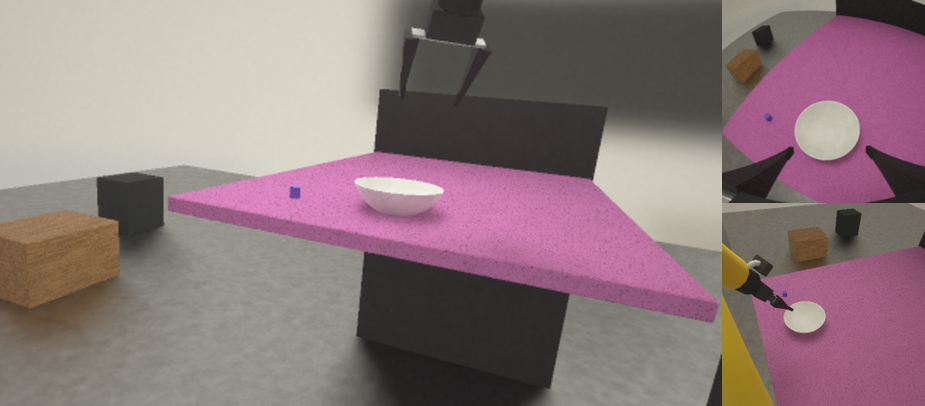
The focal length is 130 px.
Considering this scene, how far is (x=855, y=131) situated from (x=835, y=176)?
13.9cm

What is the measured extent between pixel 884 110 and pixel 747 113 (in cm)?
51.8

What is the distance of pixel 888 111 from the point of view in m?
0.42

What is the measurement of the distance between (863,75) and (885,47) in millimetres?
308

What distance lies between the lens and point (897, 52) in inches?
24.72

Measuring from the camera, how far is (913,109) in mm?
410

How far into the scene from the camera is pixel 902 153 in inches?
12.83

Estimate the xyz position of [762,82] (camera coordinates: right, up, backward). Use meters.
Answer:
(-0.284, 0.090, -0.565)

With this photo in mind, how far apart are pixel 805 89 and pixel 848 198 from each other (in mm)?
407

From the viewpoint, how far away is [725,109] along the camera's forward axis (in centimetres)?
170.5

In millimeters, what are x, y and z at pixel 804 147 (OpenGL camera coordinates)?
(-51, -123, -334)

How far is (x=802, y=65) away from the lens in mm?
606

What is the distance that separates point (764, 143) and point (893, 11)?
123.2cm

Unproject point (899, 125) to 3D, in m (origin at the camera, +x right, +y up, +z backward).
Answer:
(0.252, -0.081, -0.381)

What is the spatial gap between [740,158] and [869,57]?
1639 millimetres

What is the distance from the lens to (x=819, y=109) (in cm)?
40.9

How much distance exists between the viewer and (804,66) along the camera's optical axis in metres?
0.60

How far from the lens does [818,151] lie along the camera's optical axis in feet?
1.13
